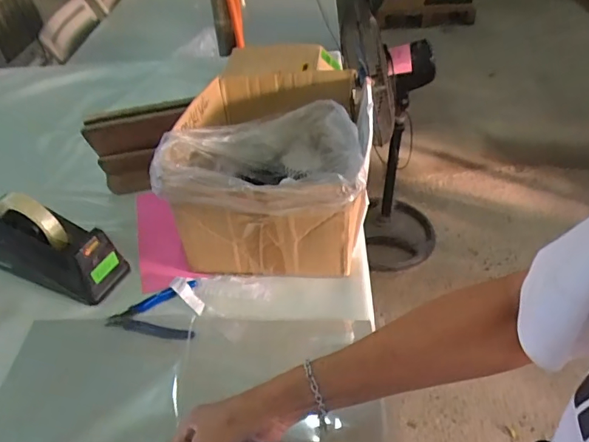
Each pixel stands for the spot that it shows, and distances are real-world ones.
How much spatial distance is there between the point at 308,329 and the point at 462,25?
2.480m

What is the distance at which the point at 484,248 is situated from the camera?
1.656 metres

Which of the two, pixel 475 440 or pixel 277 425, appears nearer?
pixel 277 425

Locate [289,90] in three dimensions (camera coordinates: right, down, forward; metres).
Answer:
(-0.007, -0.209, 0.742)

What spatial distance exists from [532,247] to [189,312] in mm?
1429

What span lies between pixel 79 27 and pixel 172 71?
1.393 feet

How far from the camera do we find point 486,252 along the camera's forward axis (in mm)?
1644

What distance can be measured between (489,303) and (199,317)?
14.38 inches

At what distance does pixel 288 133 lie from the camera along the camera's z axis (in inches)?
28.45

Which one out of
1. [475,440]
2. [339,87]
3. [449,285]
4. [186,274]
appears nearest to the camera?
[186,274]

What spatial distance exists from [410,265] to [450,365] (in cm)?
127.9

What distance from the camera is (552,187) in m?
1.802

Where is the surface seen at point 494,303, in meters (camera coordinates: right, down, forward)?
(0.160, 0.066, 0.370)

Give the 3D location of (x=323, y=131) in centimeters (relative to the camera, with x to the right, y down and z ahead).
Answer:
(4.3, -13.0, 67.1)

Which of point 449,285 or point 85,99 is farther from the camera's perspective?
point 449,285

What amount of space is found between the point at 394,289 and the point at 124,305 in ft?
3.632

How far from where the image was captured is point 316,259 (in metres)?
0.611

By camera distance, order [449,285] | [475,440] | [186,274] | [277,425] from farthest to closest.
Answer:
[449,285], [475,440], [186,274], [277,425]

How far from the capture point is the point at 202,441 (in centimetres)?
39.2

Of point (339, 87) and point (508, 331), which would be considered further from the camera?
point (339, 87)

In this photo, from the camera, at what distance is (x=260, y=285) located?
0.625 meters

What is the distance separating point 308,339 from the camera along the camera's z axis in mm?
593

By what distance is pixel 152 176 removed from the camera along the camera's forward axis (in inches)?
21.64
